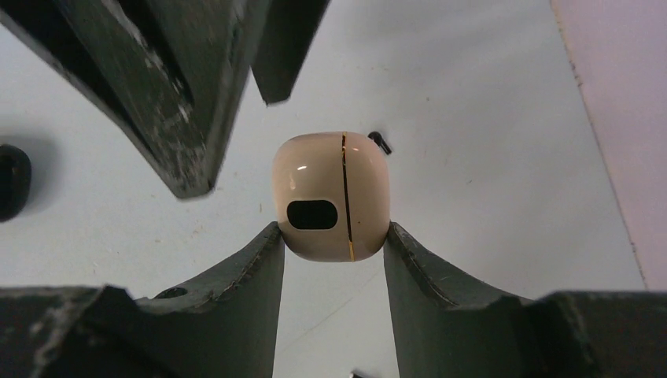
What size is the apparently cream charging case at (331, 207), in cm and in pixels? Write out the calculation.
Physical size ≈ 4.9 cm
Opposite edges: (327, 132), (334, 260)
Size in the image = √((334 - 327)² + (260 - 132)²) = 128 px
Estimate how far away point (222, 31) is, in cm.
7.4
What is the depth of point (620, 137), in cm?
46.3
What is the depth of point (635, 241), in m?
0.501
